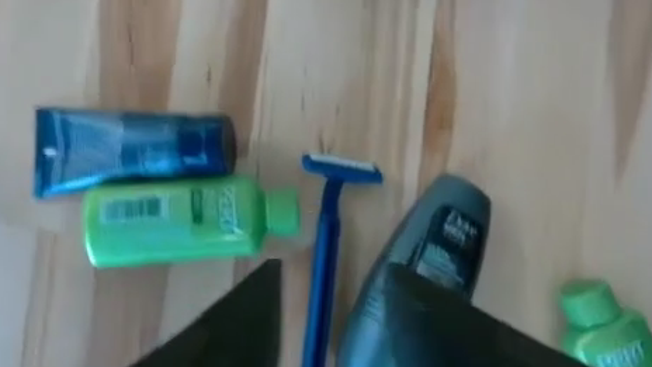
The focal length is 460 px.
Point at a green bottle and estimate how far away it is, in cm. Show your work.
Location: (201, 218)
Edges: (85, 228), (298, 212)
Apparent size = √((298 − 85)² + (228 − 212)²) = 214 px
Real size ≈ 10.0 cm
Depth = focal length × real size / apparent size = 460 × 10.0 / 214 = 21.5 cm
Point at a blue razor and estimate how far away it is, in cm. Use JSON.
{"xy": [342, 170], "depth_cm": 22.8}
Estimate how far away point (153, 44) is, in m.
0.239
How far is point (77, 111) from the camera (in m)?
0.225
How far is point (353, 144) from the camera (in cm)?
24.0
